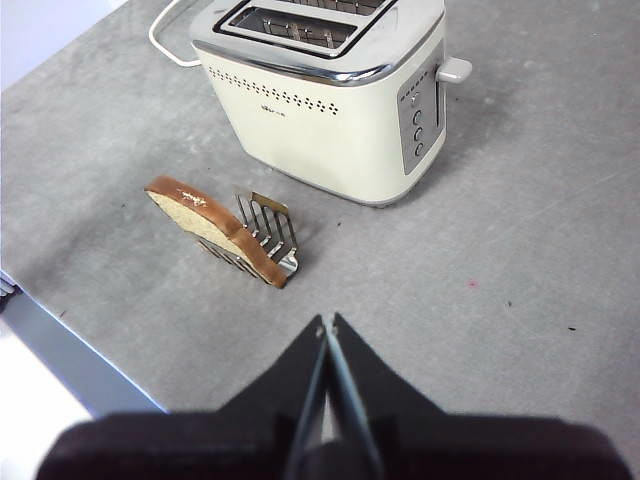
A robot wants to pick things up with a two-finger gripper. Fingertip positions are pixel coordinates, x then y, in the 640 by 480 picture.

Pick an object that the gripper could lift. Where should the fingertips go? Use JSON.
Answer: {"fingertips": [[259, 231], [290, 200]]}

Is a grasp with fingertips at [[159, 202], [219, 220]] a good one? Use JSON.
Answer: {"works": false, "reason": "finger_hits_object"}

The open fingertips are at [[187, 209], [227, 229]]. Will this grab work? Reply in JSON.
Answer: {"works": false, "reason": "too_narrow"}

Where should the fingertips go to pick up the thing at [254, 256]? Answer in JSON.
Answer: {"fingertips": [[177, 247], [227, 189]]}

